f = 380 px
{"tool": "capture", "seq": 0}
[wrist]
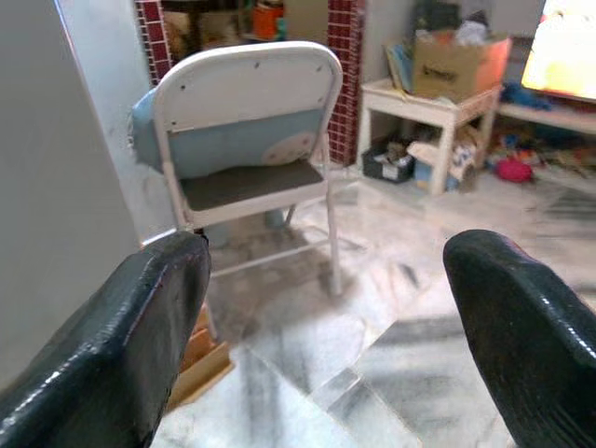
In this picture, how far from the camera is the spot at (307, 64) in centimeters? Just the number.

80.6

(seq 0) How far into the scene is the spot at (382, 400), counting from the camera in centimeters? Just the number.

89.2

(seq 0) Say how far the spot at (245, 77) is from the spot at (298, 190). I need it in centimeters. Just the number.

31.3

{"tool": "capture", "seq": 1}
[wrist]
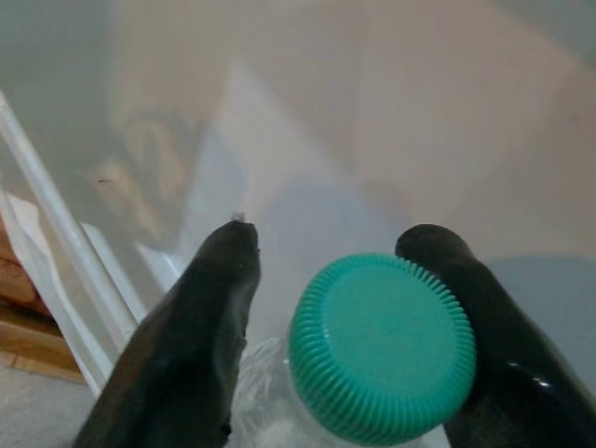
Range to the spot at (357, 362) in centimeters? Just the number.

6.2

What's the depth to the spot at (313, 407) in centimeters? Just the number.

6.5

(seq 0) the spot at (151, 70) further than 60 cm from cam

yes

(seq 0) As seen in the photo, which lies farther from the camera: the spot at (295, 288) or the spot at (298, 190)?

spot at (295, 288)

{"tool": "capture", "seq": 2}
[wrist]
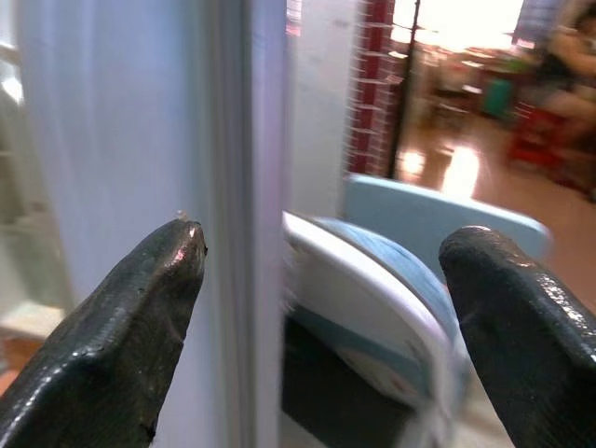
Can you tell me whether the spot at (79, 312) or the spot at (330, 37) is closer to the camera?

spot at (79, 312)

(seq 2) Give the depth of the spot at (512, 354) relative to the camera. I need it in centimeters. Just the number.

7.0

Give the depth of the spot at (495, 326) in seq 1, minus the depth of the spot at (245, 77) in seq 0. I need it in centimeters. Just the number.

-70.9

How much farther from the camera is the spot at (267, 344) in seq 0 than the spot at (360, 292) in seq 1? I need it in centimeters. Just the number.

96.3

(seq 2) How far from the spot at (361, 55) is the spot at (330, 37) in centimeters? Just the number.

8.2

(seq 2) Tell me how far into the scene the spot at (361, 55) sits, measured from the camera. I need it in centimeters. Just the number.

79.5

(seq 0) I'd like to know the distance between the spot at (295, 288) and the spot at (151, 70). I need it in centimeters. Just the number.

77.5

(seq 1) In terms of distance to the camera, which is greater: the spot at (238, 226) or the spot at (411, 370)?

spot at (238, 226)

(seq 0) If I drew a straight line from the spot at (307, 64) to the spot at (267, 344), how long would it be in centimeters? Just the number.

71.4

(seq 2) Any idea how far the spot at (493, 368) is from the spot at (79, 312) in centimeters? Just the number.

7.9

